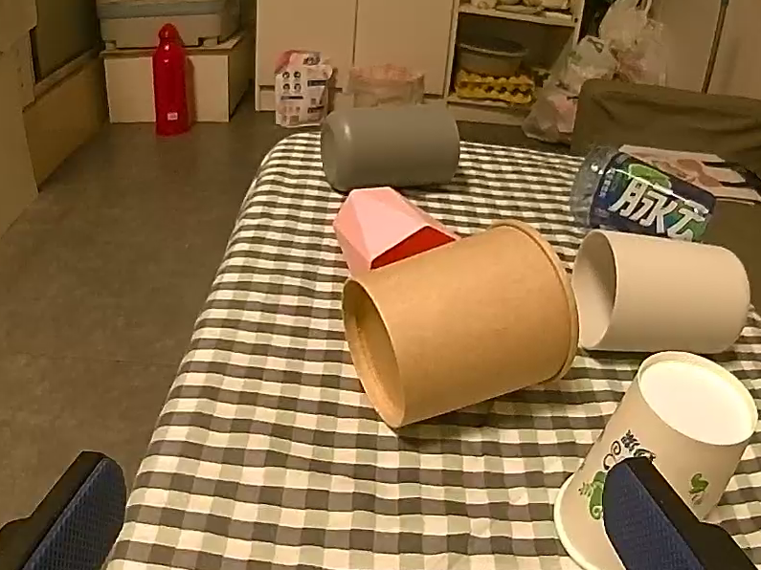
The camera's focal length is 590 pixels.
Question: Seen from the wrist camera, is moving the brown kraft-paper tub near (466, 322) toward the plain white cylindrical cup near (647, 292) a move to the right or to the left?
[A] left
[B] right
Answer: B

Question: Is the brown kraft-paper tub near (466, 322) too wide for a parallel gripper with a 2 inches stroke?
[A] No
[B] Yes
Answer: B

